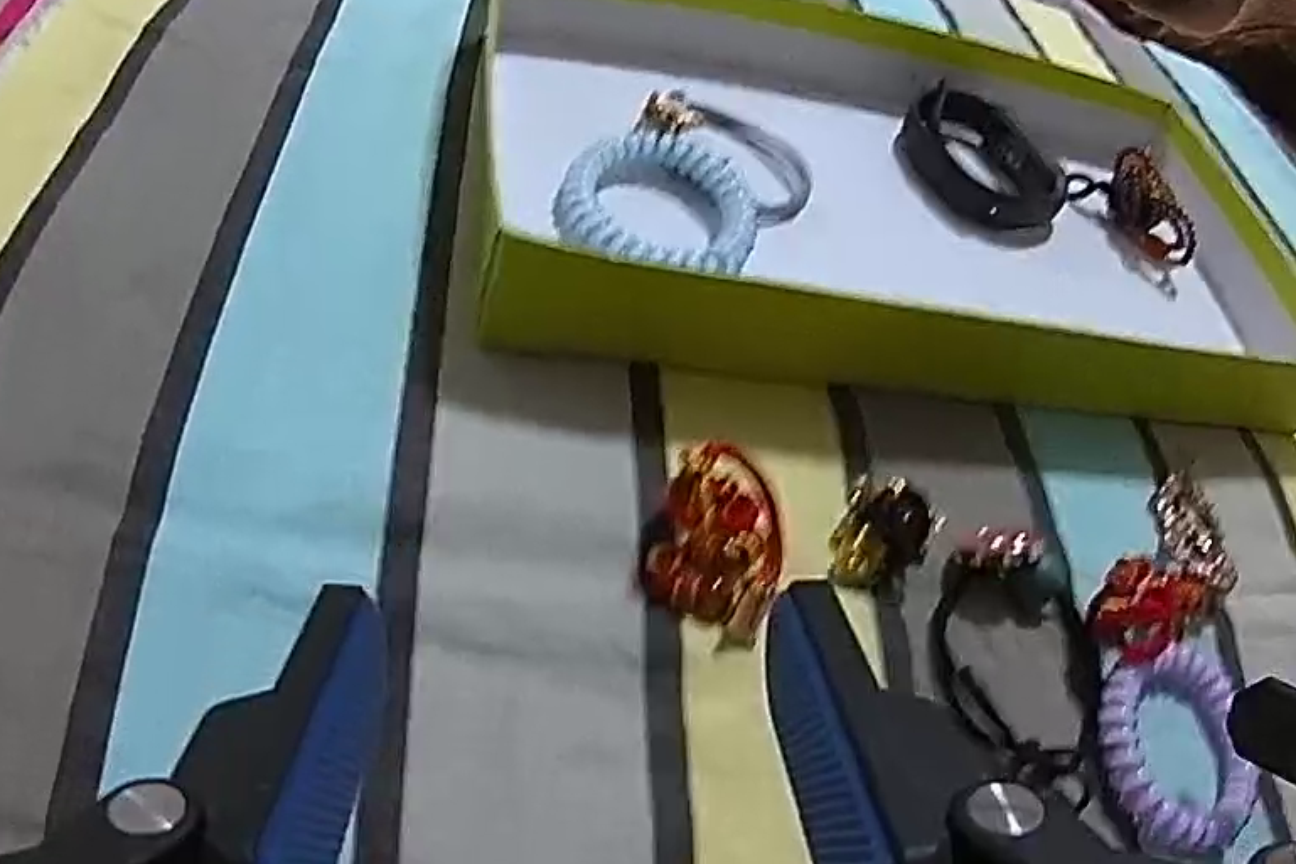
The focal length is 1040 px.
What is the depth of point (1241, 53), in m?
0.56
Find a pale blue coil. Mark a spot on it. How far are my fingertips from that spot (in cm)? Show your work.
Where the fingertips would meet: pixel (565, 613), depth ≈ 13.1 cm
Pale blue coil: pixel (636, 160), depth ≈ 28.8 cm
Forward = object depth - fingertip depth = 28.8 - 13.1 = 15.7 cm
Right of the fingertips ≈ 2.0 cm
Down from the fingertips ≈ -8.6 cm
Distance = √(forward² + right² + down²) = √(15.7² + 2.0² + (-8.6)²) = 18.0 cm
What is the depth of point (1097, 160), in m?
0.38
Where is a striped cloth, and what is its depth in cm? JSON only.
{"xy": [140, 373], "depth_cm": 20.9}
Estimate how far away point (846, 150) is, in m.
0.33
